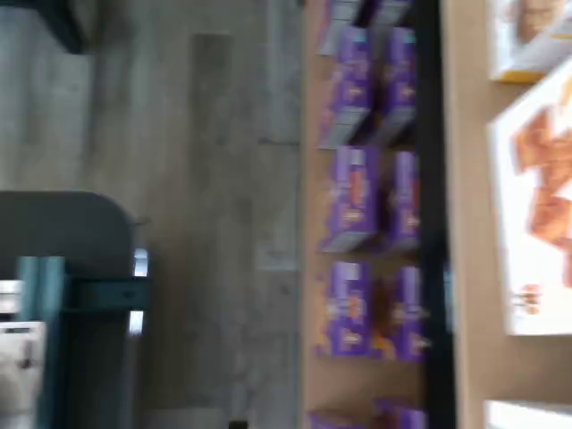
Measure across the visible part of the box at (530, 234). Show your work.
Physical size ≈ 14.1 cm
Edge pixels: (530, 89), (530, 334)
Apparent size = 334 - 89 = 245 px
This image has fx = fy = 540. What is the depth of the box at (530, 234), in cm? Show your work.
Distance from the camera = focal length × physical size / apparent size = 540 × 14.1 / 245 = 31.1 cm
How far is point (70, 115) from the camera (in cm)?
106.2
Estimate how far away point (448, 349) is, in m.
0.35
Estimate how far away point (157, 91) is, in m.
1.10
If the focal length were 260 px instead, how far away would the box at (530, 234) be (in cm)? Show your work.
Distance from the camera = focal length × physical size / apparent size = 260 × 14.1 / 245 = 15.0 cm
